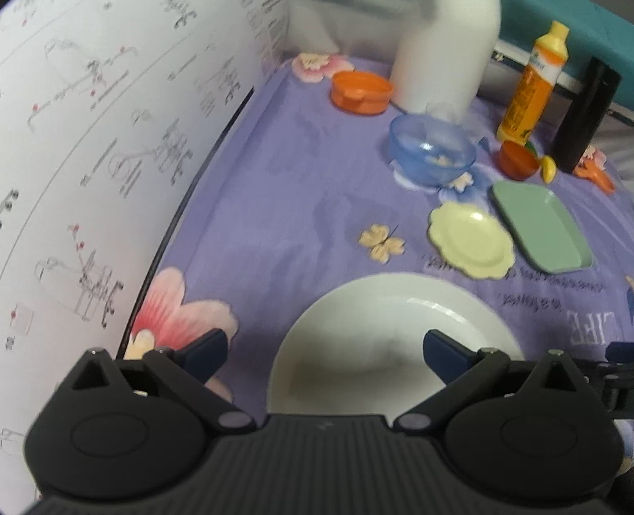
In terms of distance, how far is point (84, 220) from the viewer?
0.19m

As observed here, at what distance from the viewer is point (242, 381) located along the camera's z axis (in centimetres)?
19.1

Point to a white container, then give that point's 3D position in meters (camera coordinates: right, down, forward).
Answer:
[442,54], at (0.172, -0.281, 0.329)

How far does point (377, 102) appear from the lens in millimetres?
384

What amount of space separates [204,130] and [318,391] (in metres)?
0.28

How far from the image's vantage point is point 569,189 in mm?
377

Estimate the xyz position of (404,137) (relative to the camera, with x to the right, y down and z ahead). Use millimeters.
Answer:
(110, -152, 355)

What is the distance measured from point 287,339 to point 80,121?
0.23 m

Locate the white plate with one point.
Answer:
[387,322]

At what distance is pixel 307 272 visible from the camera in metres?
0.24

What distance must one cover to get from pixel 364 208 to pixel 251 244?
4.43 inches

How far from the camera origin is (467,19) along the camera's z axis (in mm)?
274

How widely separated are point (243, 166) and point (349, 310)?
189 millimetres

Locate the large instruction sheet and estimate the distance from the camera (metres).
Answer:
[94,157], 0.186 metres

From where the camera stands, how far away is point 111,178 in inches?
8.03

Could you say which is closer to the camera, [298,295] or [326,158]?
[298,295]

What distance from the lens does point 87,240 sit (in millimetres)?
190

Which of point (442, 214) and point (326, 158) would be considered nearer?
point (442, 214)

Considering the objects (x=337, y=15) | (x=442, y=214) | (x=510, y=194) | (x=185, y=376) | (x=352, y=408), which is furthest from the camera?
(x=337, y=15)

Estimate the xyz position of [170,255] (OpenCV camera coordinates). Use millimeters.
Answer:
(-130, -1, 250)
